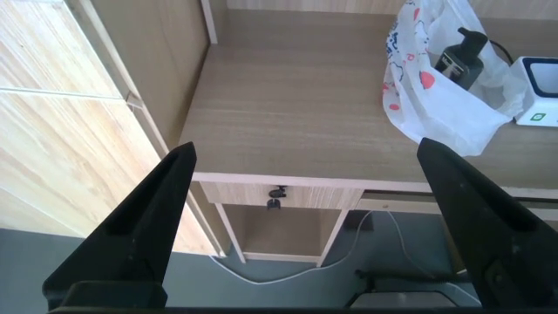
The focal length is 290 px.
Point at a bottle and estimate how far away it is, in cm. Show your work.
Pixel: (458, 58)
Edges: (451, 46), (483, 68)
Size in the image = sqrt((483 - 451)^2 + (68 - 46)^2) = 39 px
Physical size: about 6.0 cm
Depth = focal length * physical size / size in the image = 290 * 6.0 / 39 = 44.6 cm
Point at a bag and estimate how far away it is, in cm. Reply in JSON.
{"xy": [440, 78], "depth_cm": 41.0}
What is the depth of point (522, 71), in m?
0.493
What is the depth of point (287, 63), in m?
0.589
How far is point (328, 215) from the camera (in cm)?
81.5
